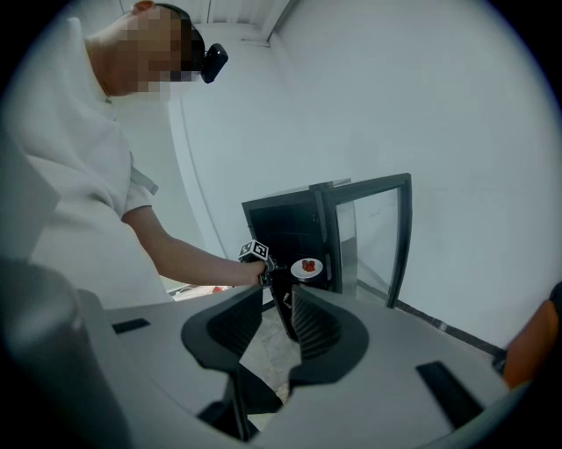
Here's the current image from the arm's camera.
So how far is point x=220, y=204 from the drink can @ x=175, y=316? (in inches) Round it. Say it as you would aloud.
can't see any drink can
Find the distance between point x=260, y=106 and the camera. (in inches) Round it. Say it as you would aloud.
thirty-two inches
Where in the image can you see a plate?
x=306, y=267
